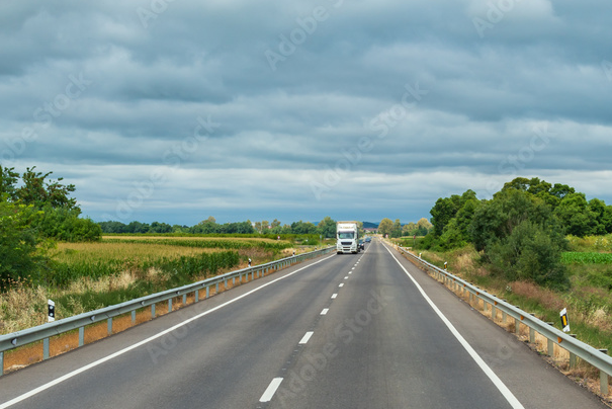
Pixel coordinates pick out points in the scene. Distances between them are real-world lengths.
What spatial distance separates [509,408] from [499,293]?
20229mm

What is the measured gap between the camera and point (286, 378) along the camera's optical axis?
37.0 feet

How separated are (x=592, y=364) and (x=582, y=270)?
50804mm

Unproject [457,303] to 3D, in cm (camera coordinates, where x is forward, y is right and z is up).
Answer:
(2713, 559, -364)

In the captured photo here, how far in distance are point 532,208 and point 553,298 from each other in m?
30.6

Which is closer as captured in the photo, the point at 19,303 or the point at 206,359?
the point at 206,359

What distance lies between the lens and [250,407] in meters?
9.15

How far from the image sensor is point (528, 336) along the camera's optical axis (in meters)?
17.3

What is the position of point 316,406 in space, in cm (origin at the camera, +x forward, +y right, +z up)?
(928, 12, -258)

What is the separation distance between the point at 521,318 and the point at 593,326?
3.36m

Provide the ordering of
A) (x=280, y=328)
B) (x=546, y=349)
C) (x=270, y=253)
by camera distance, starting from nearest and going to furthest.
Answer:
(x=546, y=349) → (x=280, y=328) → (x=270, y=253)

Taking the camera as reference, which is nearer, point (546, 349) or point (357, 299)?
point (546, 349)

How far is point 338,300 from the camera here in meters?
26.9

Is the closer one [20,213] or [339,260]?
[20,213]

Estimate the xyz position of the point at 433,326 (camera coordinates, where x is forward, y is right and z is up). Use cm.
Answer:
(1902, 329, -316)

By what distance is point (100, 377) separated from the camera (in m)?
11.1

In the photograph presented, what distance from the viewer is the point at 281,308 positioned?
23.4m

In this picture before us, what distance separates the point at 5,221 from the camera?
27.9 meters

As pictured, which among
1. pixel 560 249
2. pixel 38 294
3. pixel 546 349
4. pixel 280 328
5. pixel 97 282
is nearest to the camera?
pixel 546 349

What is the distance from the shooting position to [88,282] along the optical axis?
1078 inches

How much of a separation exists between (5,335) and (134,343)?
391cm

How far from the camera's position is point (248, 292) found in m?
30.5

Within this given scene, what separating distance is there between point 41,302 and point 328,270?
102 feet
